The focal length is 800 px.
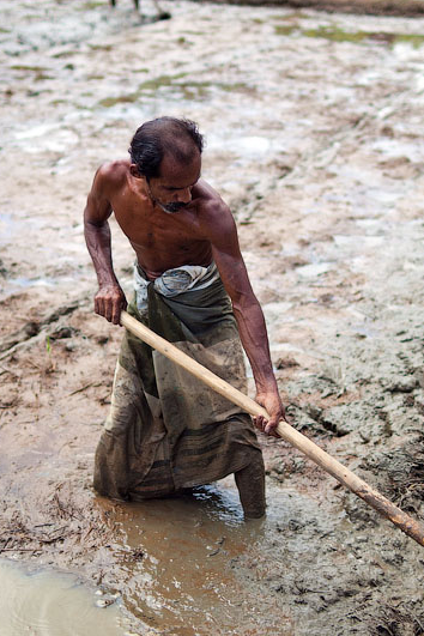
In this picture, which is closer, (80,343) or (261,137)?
(80,343)

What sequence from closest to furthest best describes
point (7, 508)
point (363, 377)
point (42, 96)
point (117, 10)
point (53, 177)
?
point (7, 508)
point (363, 377)
point (53, 177)
point (42, 96)
point (117, 10)

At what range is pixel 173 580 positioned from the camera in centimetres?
271

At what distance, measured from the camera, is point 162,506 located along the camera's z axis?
2.98 m

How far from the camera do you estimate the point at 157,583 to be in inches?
106

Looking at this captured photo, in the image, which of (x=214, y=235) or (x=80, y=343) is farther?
(x=80, y=343)

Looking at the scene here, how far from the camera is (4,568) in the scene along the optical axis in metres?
2.79

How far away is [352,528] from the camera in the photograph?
113 inches

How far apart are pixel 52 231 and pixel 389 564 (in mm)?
3143

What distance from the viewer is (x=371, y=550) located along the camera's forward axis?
9.12 feet

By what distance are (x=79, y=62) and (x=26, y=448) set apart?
644cm

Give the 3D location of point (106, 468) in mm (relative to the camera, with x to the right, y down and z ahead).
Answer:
(-375, 534, 2914)

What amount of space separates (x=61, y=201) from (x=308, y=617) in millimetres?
3627

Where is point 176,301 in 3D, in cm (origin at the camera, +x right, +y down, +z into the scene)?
(-12, -6, 272)

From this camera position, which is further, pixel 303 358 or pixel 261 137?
pixel 261 137

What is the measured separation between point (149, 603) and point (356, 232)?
2972 millimetres

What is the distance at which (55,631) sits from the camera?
2.58 metres

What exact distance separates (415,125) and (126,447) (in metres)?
5.01

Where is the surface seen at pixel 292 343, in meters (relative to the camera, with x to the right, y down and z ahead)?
(0.40, 0.12, 3.92)

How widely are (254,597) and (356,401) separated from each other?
43.6 inches

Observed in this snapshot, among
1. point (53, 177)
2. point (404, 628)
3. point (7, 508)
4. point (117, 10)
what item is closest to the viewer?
point (404, 628)

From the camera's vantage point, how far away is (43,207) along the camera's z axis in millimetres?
5379

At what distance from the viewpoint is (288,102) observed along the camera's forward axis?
24.8 feet
